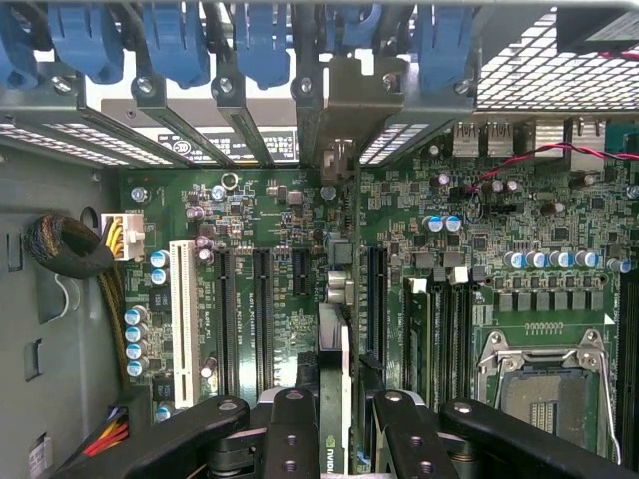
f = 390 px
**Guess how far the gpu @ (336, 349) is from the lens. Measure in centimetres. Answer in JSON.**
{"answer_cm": 13.8}

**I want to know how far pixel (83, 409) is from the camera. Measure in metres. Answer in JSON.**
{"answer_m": 0.182}

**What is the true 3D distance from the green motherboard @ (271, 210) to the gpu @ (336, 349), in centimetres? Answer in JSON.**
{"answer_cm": 9.6}

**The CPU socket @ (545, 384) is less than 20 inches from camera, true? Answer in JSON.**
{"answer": true}

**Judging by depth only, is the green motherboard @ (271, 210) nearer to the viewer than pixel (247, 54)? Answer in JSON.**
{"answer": false}

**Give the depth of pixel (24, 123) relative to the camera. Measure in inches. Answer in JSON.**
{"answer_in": 4.3}

